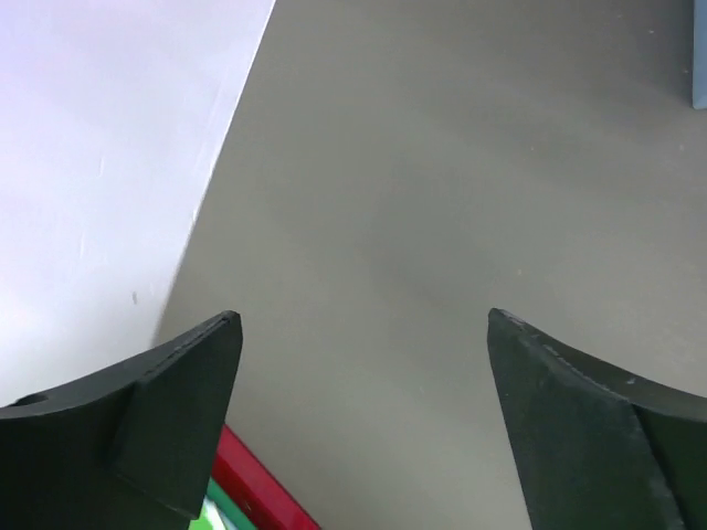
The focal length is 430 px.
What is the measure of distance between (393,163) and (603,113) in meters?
0.131

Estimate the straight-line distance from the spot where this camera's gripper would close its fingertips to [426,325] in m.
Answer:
0.166

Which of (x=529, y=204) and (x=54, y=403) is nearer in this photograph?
(x=54, y=403)

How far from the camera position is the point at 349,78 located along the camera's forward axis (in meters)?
0.313

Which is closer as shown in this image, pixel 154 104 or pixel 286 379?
pixel 154 104

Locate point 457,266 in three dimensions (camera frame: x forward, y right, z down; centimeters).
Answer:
(29.1, 6.6, 0.1)

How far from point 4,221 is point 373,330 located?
257mm

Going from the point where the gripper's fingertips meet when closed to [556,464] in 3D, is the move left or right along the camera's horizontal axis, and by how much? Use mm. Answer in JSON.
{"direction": "right", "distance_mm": 43}

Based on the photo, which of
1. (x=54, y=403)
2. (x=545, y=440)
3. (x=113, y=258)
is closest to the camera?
(x=54, y=403)

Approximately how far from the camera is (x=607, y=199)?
24.4 centimetres

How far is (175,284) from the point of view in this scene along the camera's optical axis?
1.411ft

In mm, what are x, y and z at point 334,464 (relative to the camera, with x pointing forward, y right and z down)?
(362, -21, 167)

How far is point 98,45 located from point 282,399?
0.294 meters

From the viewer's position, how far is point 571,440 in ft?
0.289

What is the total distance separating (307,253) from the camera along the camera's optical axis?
0.349 m

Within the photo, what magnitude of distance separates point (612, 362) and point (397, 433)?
0.523ft

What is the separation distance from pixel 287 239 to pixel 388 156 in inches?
4.32

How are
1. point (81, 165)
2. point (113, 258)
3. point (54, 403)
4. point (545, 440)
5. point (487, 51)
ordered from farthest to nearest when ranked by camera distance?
point (113, 258), point (81, 165), point (487, 51), point (545, 440), point (54, 403)

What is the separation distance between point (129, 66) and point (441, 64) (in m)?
0.206

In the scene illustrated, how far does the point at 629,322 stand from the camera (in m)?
0.245

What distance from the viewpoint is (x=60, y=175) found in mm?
286

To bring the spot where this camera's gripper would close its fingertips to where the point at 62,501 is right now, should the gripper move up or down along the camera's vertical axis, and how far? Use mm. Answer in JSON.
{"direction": "down", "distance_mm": 17}

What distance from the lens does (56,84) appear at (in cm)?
25.5

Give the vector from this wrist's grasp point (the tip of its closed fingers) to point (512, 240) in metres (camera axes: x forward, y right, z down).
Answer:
(0.122, 0.095, -0.035)

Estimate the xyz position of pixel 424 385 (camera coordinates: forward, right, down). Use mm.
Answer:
(313, 48, 87)

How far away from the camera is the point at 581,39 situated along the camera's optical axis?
0.241 m
